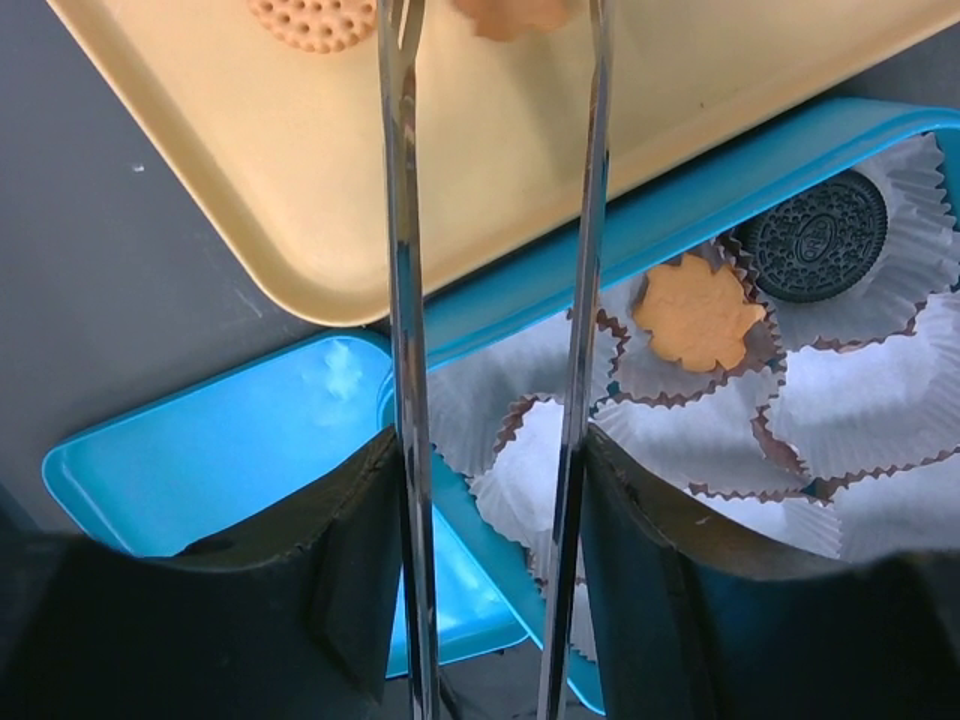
Input: If you ran np.fliplr on the photo, which side would the orange cookie seen at <315, 26> appear on, right or left?
Output: Right
Input: Using column numbers that increase to the right, is the column of the orange cookie seen at <315, 26> the smaller number compared with the black cookie seen at <815, 243>?
Output: Yes
